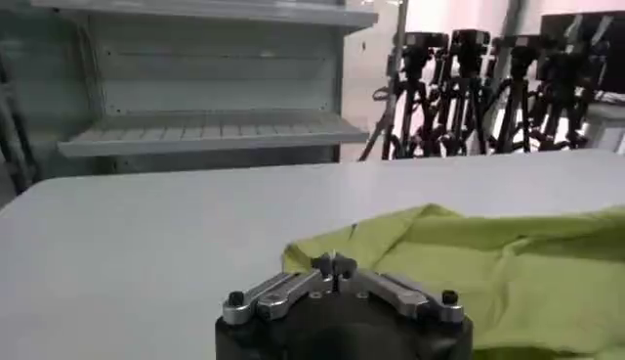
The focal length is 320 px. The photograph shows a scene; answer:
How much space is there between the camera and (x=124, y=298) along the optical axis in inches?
10.76

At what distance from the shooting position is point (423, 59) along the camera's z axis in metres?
1.163

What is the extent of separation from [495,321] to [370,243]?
13.7cm

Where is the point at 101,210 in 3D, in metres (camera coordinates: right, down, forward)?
(-0.273, 0.034, 0.411)

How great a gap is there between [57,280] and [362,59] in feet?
4.355

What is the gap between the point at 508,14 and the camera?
1714 millimetres

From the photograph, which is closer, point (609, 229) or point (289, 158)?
point (609, 229)

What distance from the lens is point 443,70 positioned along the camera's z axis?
1.074 metres

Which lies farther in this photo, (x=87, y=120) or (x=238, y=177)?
(x=87, y=120)

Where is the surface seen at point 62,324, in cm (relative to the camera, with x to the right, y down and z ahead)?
(-19.4, 10.8, 24.6)

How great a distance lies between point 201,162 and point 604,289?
1238 millimetres

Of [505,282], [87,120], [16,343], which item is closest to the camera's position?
[16,343]

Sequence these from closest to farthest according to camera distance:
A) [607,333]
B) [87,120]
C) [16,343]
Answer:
[16,343] → [607,333] → [87,120]

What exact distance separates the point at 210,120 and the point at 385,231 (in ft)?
3.068

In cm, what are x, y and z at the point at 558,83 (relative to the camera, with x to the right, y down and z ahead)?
(111.5, -45.7, 145.6)

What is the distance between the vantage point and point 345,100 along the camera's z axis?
1.402 m

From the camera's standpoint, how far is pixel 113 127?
1.019 m

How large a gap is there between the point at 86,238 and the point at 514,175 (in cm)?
67.1

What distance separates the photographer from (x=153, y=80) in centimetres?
116.9

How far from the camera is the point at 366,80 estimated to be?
55.94 inches

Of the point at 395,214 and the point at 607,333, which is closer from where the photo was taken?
the point at 607,333

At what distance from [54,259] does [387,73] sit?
1.355 meters

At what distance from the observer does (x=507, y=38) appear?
1.378 m
